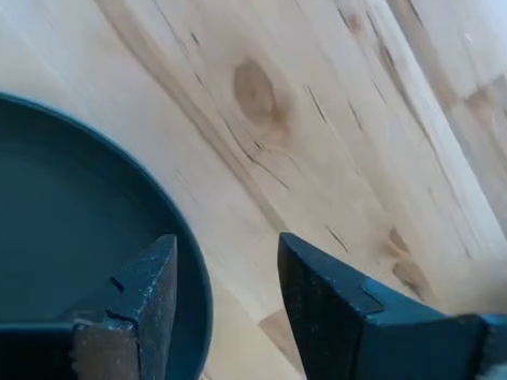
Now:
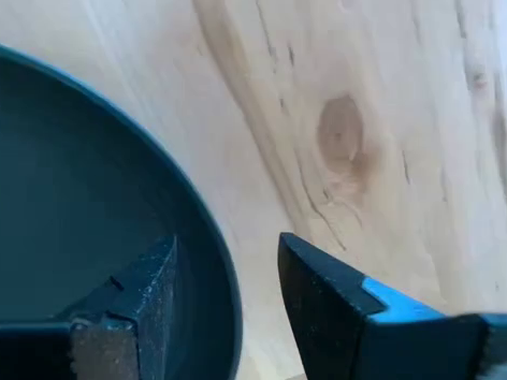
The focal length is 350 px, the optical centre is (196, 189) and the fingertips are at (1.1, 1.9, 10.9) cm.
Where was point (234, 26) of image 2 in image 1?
[142, 24]
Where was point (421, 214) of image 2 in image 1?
[344, 144]
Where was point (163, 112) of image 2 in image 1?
[104, 107]
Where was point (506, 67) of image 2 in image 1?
[373, 5]
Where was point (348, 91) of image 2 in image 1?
[249, 56]
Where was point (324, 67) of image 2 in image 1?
[224, 40]
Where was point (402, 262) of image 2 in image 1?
[341, 189]
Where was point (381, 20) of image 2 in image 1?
out of view
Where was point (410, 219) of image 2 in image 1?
[336, 150]
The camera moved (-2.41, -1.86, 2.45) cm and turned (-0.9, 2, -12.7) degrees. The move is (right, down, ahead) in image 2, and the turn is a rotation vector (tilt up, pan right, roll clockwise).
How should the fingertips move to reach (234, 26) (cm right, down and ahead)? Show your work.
Match in image 1: (142, 24)
Lens distortion: small
With the camera's turn undone = (142, 24) rotated by (0.9, -2, 12.7) degrees = (168, 7)
Parallax in x = 168 − 234 = -66 px
Pixels from centre = 168 − 196 = -28 px
Depth = (focal length × move right − pixels from centre × move ahead) ÷ parallax = (350 × (-2.41) − (-28) × 2.45) ÷ (-66) = (-843.5 − (-68.6)) ÷ (-66) = -774.9 ÷ (-66) = 11.7 cm
Right of the camera = (x − centre x) × depth ÷ focal length = (234 − 196) × 11.7 ÷ 350 = 1.3 cm
Down from the camera = (y − centre y) × depth ÷ focal length = (26 − 189) × 11.7 ÷ 350 = -5.4 cm
Offset = (right, down, depth) − fingertips = (1.3, -5.4, 11.7) − (1.1, 1.9, 10.9) = (0.2, -7.3, 0.8) cm
Is that point where the fingertips would close? no
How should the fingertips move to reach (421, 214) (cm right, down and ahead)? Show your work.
Match in image 1: (344, 144)
Lens distortion: small
With the camera's turn undone = (344, 144) rotated by (0.9, -2, 12.7) degrees = (337, 171)
Parallax in x = 337 − 421 = -84 px
Pixels from centre = 337 − 196 = 141 px
Depth = (focal length × move right − pixels from centre × move ahead) ÷ parallax = (350 × (-2.41) − 141 × 2.45) ÷ (-84) = (-843.5 − 345.45) ÷ (-84) = -1188.95 ÷ (-84) = 14.2 cm
Right of the camera = (x − centre x) × depth ÷ focal length = (421 − 196) × 14.2 ÷ 350 = 9.1 cm
Down from the camera = (y − centre y) × depth ÷ focal length = (214 − 189) × 14.2 ÷ 350 = 1.0 cm
Offset = (right, down, depth) − fingertips = (9.1, 1.0, 14.2) − (1.1, 1.9, 10.9) = (8.0, -0.9, 3.3) cm
Is that point where the fingertips would close? no
